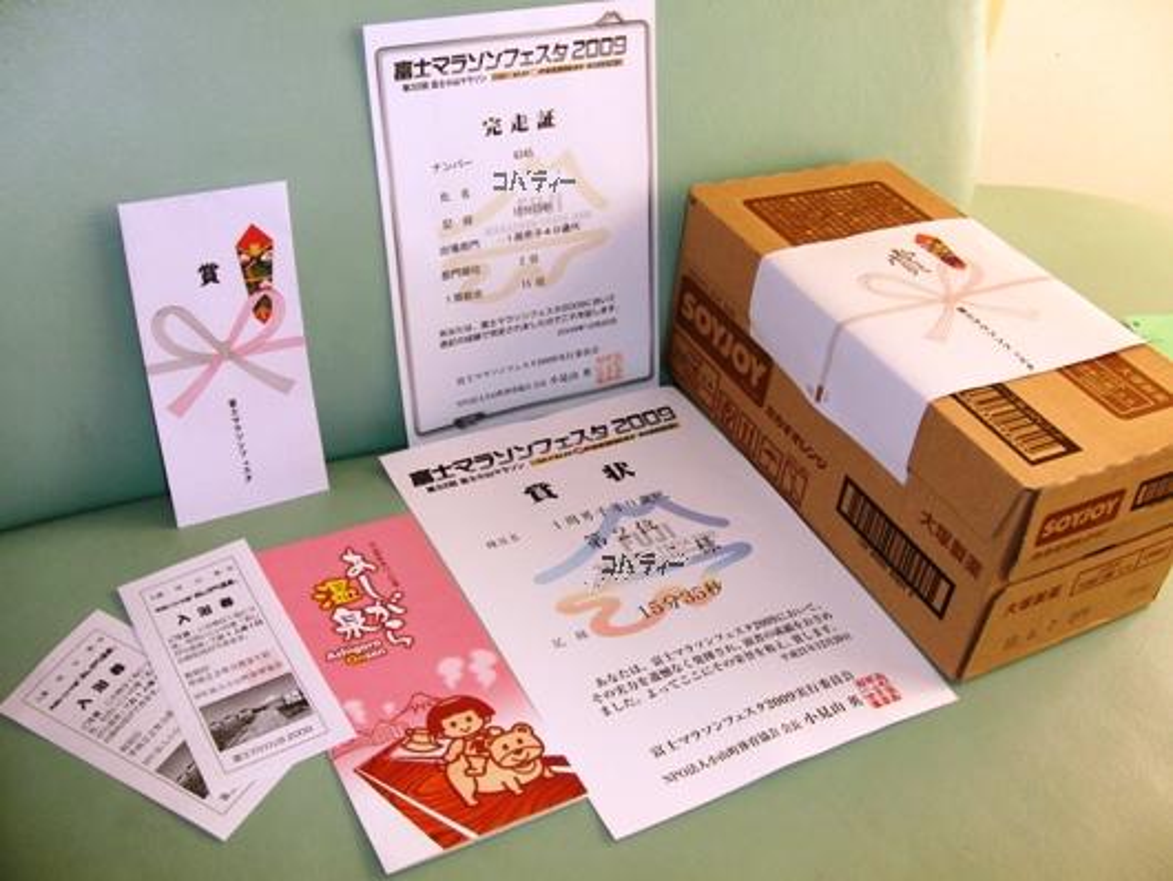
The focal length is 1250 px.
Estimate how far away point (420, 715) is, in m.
0.638
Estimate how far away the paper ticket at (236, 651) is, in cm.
63.4
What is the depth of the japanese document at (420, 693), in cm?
64.0
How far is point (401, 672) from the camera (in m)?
0.638
